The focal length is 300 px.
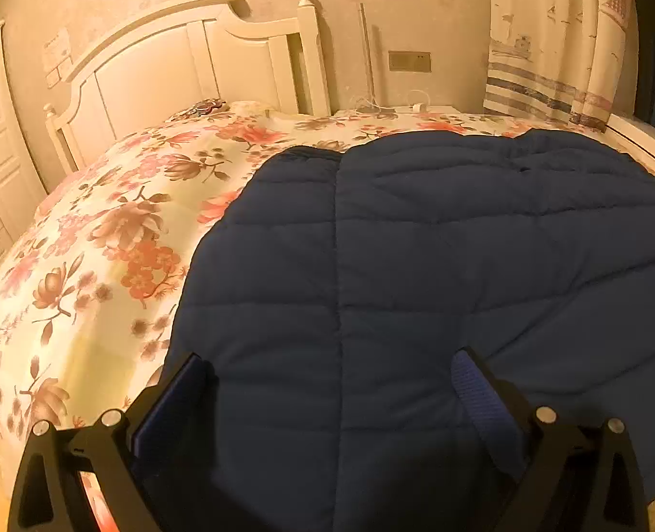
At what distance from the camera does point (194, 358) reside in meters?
0.103

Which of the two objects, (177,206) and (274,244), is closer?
(274,244)

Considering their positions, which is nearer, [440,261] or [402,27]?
[440,261]

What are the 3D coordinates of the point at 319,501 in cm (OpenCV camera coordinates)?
(-0.3, 7.9, 7.7)

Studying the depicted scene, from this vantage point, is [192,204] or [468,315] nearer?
[468,315]

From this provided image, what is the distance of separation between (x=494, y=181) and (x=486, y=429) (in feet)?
0.459

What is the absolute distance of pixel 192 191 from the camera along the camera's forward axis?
0.306 meters

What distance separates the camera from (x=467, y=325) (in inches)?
4.60

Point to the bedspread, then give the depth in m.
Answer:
(102, 254), 0.211 m

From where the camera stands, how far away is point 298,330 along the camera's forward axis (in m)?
0.119

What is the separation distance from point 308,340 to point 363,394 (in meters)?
0.031

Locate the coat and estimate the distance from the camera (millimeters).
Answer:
(425, 292), 125 millimeters

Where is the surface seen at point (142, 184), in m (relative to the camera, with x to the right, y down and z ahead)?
(-0.215, -0.095, 0.289)

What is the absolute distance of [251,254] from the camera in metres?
0.144

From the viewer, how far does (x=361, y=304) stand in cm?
12.5

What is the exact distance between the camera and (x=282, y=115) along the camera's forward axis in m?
0.541

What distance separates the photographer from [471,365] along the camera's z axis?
3.68 inches

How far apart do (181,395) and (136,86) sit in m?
1.515

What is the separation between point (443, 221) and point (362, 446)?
114 mm
